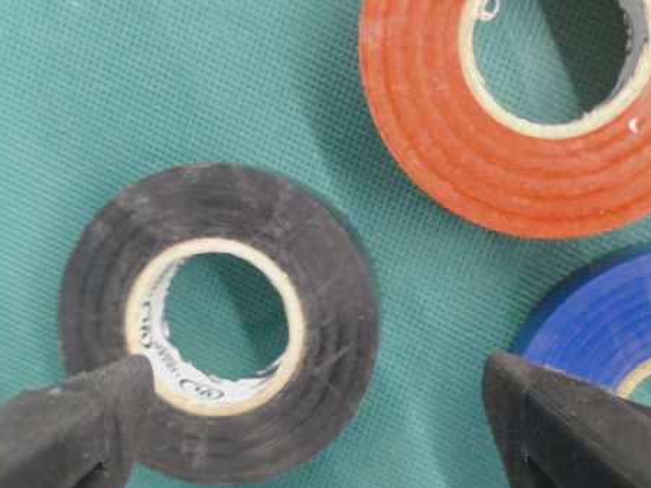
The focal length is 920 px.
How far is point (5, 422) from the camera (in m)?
0.121
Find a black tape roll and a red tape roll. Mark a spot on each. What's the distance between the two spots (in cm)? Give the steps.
Black tape roll: pixel (214, 432), depth ~ 19.5 cm
Red tape roll: pixel (586, 176), depth ~ 17.6 cm
Gap across the image ~ 8.9 cm
Depth gap = 19.5 - 17.6 = 1.9 cm
Total distance = sqrt(gap across the image**2 + depth gap**2) = sqrt(8.9**2 + 1.9**2) = 9.1 cm
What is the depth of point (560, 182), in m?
0.177
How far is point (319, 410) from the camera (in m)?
0.192
